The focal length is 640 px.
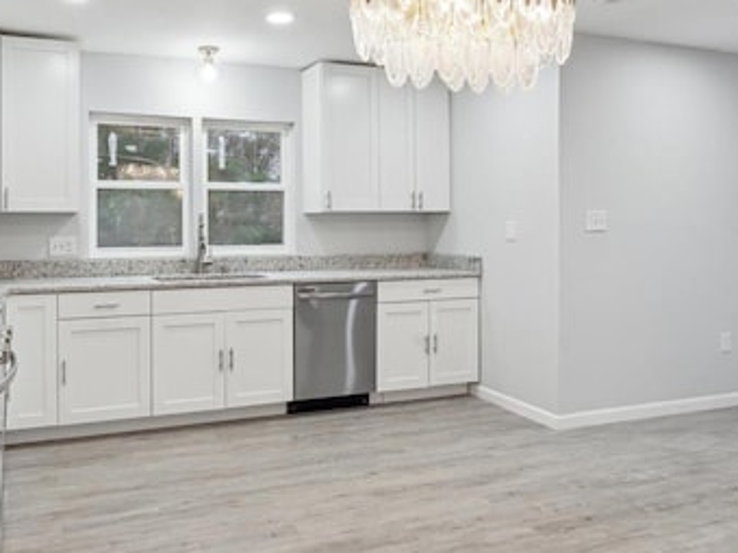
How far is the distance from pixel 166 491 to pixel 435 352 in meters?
2.17

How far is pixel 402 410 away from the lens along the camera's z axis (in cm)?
436

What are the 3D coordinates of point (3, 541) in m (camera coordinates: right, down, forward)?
(-1.41, 1.02, 2.35)

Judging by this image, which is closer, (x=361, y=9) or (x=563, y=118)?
(x=361, y=9)

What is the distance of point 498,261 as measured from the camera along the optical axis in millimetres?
4496

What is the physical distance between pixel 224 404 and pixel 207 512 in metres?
1.17

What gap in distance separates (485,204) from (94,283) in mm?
2622

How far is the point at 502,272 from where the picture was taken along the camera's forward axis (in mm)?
4467

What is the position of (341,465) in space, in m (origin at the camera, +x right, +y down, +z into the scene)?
(-0.16, 0.94, 3.36)

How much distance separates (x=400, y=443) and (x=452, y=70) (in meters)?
2.18

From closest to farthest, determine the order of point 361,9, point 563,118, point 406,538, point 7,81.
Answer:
point 361,9 → point 406,538 → point 7,81 → point 563,118

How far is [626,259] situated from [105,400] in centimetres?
322

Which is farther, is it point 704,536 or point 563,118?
point 563,118

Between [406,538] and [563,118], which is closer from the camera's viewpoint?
[406,538]

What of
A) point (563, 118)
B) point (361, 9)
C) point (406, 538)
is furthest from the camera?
point (563, 118)

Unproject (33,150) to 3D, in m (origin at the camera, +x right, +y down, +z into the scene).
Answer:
(-1.99, -0.74, 3.48)

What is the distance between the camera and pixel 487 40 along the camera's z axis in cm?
219

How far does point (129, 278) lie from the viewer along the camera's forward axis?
155 inches

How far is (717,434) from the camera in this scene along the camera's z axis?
4.21 meters

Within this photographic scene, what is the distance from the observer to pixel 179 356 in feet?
12.1

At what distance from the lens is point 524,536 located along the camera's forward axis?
274 cm

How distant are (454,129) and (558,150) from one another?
103 centimetres

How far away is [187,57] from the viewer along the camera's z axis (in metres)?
4.12
